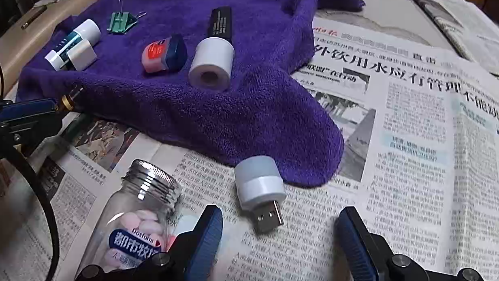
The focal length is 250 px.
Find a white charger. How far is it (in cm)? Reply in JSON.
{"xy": [258, 181], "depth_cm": 11.3}
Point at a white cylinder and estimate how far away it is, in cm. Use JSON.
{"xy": [210, 69], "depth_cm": 15.0}
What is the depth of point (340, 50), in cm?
20.4
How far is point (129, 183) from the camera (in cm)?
10.9
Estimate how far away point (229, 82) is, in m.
0.16
